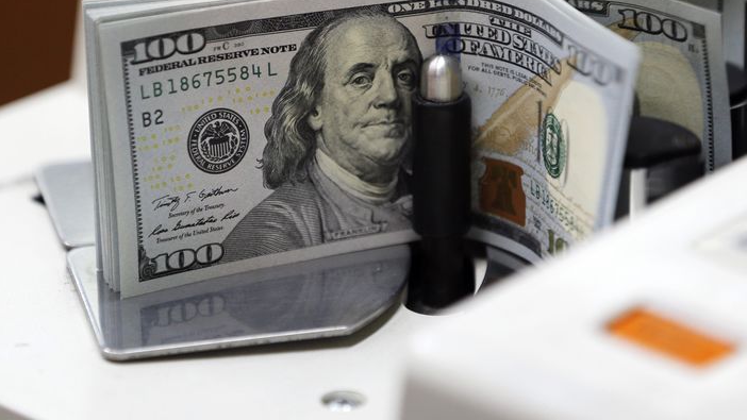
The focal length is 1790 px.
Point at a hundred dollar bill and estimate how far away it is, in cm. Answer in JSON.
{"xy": [341, 122], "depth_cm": 43.0}
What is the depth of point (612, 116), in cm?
38.0
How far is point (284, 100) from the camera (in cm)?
42.5
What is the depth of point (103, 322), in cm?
41.0
